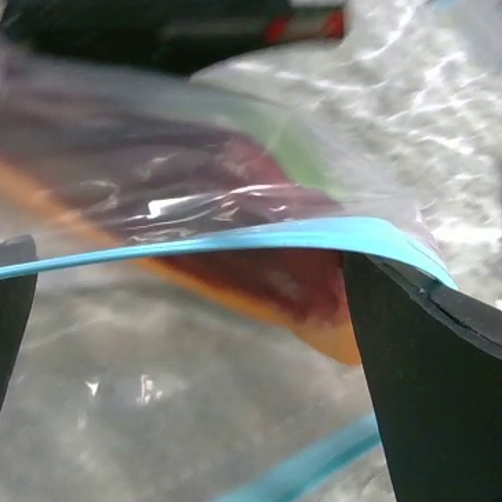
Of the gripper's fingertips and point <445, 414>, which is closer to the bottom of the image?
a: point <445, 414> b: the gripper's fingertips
a: point <445, 414>
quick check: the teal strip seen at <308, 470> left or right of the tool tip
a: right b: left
a: right
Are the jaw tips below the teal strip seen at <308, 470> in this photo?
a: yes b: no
b: no
